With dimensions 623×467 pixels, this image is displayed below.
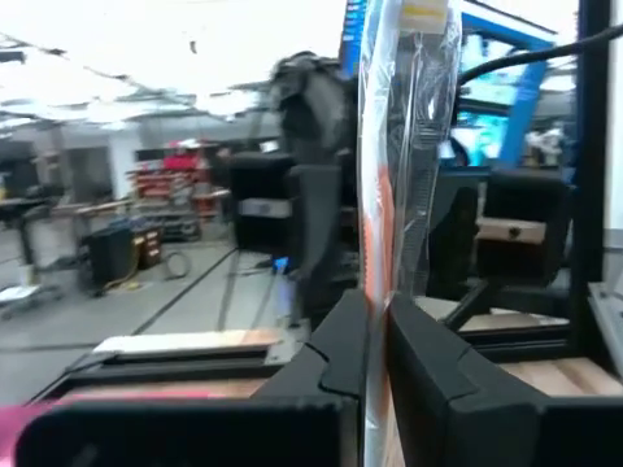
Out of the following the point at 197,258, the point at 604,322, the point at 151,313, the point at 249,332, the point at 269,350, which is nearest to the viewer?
the point at 604,322

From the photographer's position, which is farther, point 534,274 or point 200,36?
point 200,36

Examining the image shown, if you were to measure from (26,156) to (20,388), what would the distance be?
2.164 meters

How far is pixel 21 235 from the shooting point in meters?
4.007

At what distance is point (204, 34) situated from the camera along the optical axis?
445.3cm

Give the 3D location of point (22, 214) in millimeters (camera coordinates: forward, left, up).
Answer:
(3757, 2489, 162)

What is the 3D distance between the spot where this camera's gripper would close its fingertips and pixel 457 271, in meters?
0.123

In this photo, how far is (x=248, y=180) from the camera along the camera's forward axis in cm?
24.4

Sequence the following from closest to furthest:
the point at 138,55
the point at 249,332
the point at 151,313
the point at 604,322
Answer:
the point at 604,322 → the point at 249,332 → the point at 151,313 → the point at 138,55

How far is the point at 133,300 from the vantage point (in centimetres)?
390.7

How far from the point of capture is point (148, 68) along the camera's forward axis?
454.2cm

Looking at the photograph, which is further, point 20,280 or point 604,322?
point 20,280

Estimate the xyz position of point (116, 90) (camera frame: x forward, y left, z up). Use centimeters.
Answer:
(465.7, 210.1, 154.8)

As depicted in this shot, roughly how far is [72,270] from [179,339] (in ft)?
14.479

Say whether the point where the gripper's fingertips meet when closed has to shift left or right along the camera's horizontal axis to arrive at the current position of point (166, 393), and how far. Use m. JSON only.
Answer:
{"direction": "left", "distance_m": 0.206}

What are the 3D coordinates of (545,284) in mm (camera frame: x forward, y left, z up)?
(212, -122, -27)

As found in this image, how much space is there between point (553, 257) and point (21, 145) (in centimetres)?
443.0

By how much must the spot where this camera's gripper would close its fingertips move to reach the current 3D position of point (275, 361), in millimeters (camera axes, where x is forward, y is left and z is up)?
(479, 65, -158)

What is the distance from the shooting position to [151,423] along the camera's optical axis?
3.7 centimetres

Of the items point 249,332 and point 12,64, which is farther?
point 12,64

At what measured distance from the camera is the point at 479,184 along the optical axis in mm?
204

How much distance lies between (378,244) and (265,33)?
475.8 centimetres

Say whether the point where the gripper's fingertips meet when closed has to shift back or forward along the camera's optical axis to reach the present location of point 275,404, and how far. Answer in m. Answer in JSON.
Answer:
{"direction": "back", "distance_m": 0.073}

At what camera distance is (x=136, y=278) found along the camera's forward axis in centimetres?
453.5

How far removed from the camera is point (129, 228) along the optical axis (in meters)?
4.533

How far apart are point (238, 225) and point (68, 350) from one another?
3210mm

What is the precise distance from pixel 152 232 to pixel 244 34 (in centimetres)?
238.4
